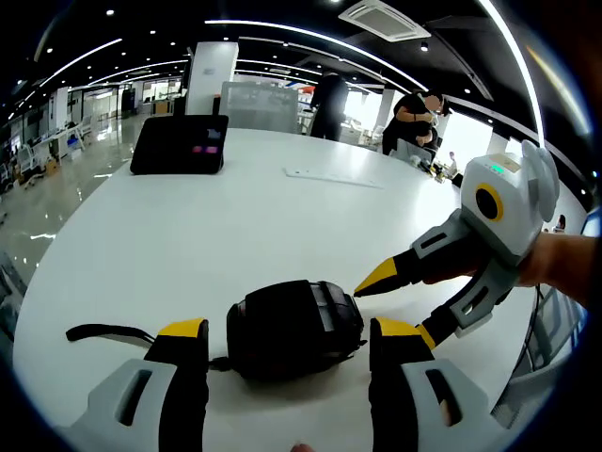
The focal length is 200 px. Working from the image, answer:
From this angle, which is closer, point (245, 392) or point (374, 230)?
point (245, 392)

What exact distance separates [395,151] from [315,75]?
5744 millimetres

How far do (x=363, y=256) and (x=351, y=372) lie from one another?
0.562ft

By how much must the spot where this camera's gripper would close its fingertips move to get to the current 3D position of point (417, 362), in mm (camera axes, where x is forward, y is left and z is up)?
(-59, -46, 4)

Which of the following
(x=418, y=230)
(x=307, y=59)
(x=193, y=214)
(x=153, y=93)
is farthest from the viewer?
(x=307, y=59)

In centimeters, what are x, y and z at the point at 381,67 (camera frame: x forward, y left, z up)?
(366.5, -230.1, 434.7)

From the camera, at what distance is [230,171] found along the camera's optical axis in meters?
0.43

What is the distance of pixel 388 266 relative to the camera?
168 mm

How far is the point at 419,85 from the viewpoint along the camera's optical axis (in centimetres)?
338.2

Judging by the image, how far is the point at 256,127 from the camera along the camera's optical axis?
0.99 meters

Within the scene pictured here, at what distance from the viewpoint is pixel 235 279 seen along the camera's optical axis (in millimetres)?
205

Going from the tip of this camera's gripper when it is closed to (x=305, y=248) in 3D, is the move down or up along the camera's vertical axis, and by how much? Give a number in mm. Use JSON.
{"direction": "up", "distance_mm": 32}

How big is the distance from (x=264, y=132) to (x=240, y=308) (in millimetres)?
961

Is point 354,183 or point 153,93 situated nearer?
point 354,183

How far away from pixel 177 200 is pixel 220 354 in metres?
0.27

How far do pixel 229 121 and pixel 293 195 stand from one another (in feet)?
2.66

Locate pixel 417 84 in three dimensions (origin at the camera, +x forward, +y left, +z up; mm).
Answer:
(3438, -3173, 3780)

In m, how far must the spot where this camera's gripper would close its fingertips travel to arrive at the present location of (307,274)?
0.12

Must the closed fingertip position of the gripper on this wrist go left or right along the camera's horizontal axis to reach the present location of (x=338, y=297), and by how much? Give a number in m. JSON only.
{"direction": "right", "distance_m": 0.021}

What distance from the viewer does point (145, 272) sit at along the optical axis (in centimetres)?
17.6

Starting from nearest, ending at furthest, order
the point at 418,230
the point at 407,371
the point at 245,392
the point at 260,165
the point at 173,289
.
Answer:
the point at 407,371 → the point at 245,392 → the point at 173,289 → the point at 418,230 → the point at 260,165

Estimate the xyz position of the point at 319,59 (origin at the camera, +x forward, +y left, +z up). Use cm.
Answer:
(409.1, -65.8, 476.8)

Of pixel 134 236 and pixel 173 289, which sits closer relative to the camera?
pixel 173 289

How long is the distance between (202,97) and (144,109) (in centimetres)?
188.2

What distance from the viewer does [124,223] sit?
0.22 meters

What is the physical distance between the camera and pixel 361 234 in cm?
32.7

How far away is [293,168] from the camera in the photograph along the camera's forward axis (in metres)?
0.52
